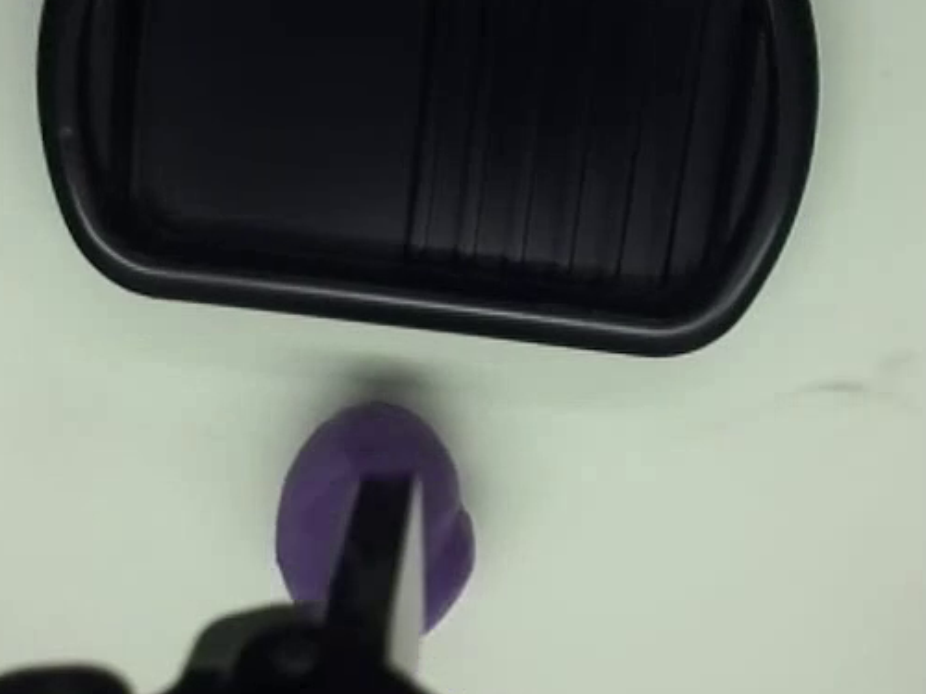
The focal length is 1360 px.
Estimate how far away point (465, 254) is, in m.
0.493
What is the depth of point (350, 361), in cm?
50.6
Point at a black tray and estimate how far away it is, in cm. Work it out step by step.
Position in the image: (249, 89)
Edge pixels: (40, 46), (811, 145)
Size in the image = sqrt((811 - 40)^2 + (145 - 46)^2) = 777 px
True size: about 26.5 cm
Distance from the camera = focal length * true size / size in the image = 1360 * 26.5 / 777 = 46.4 cm
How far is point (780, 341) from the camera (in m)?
0.502
